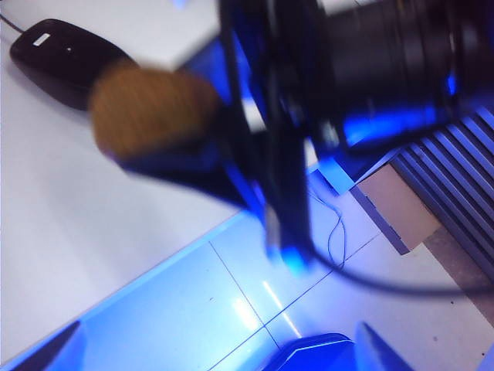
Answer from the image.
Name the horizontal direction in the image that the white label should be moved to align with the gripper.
right
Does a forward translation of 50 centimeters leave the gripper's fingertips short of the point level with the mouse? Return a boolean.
false
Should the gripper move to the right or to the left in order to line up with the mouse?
left
